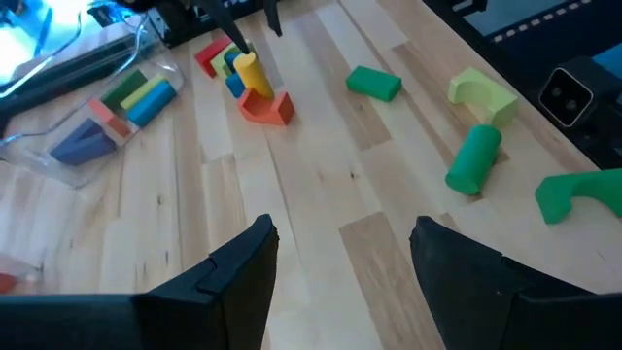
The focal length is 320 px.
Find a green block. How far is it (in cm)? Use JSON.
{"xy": [374, 83], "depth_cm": 36.8}
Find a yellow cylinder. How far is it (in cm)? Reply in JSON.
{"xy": [249, 71], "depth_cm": 38.1}
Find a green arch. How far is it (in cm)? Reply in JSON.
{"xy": [581, 191], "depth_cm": 24.8}
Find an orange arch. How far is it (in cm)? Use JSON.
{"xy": [266, 107], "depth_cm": 39.7}
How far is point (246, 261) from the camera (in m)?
0.072
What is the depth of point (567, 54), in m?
1.319
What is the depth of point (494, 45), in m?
0.371
